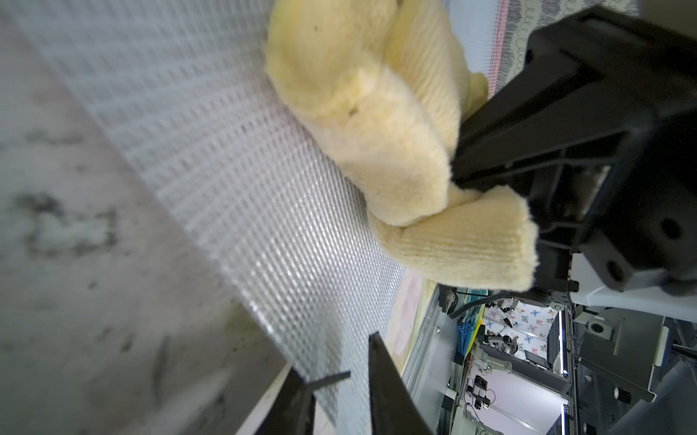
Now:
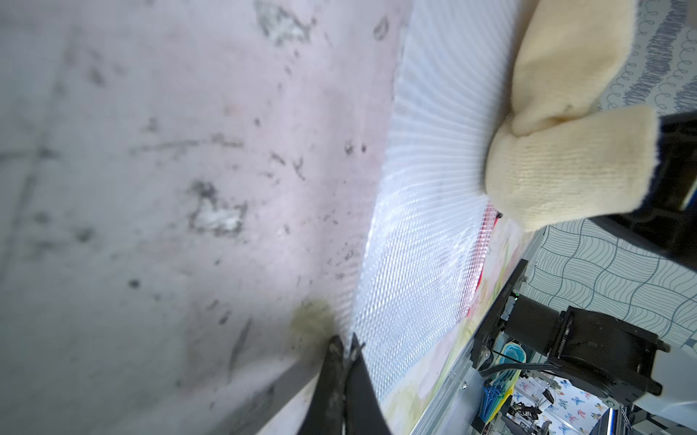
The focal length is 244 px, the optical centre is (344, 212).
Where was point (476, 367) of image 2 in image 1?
[445, 311]
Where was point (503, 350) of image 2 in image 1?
[468, 290]
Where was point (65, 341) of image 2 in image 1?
out of view
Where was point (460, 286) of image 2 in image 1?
hidden
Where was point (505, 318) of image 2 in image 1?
hidden
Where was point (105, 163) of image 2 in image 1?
out of view
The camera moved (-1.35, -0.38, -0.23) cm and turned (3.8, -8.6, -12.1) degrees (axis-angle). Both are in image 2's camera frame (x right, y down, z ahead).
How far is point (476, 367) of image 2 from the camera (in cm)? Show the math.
Same point in image 1: (445, 311)
Lens distortion: small, but non-square pixels can throw off triangulation
Depth by eye: about 32.3 cm
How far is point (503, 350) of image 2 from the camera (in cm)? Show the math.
Same point in image 1: (468, 290)
Lens distortion: small, but non-square pixels can throw off triangulation
Depth by eye: about 40.4 cm
